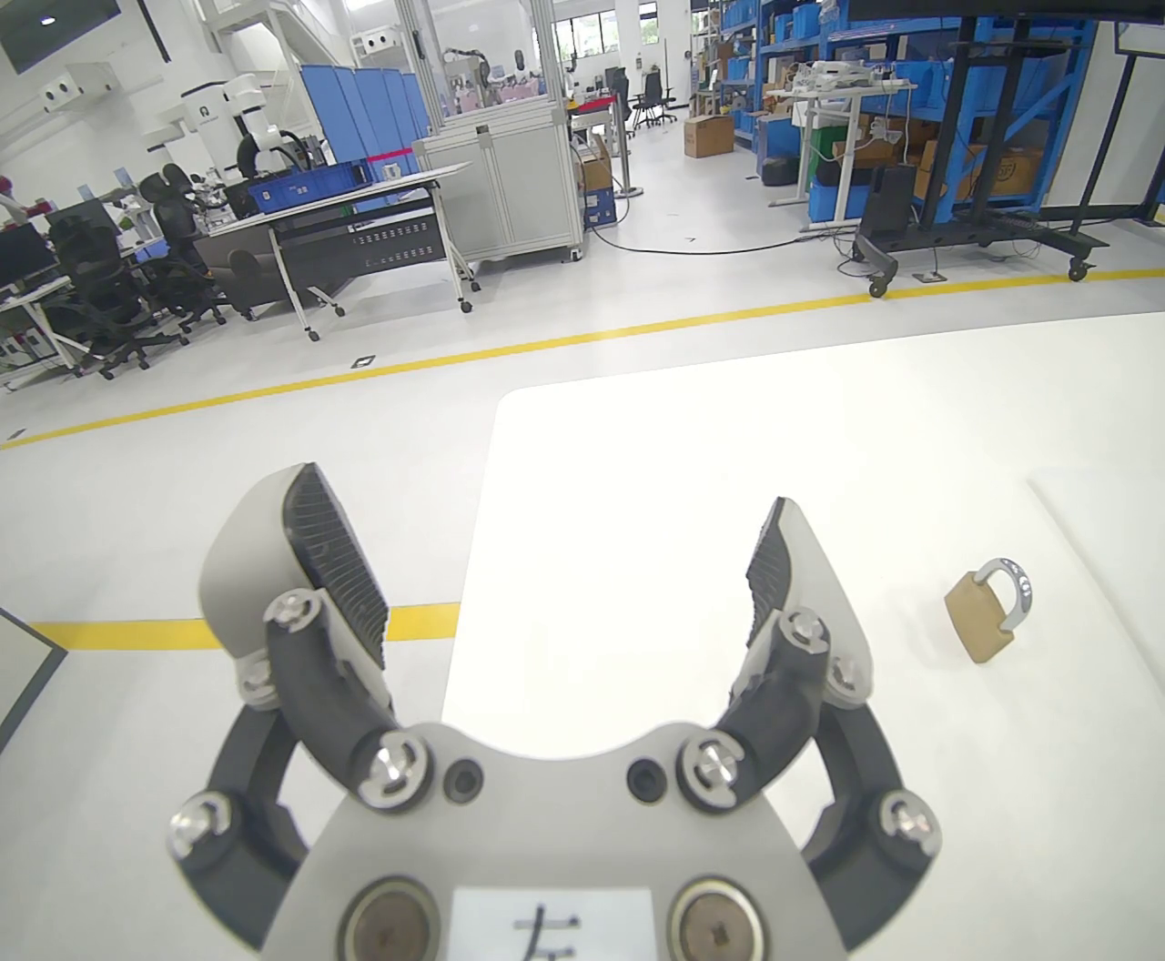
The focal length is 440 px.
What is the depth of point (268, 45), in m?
4.23
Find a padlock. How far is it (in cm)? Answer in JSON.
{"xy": [972, 605], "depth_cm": 24.9}
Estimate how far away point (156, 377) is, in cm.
276.2
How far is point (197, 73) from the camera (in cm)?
358.7
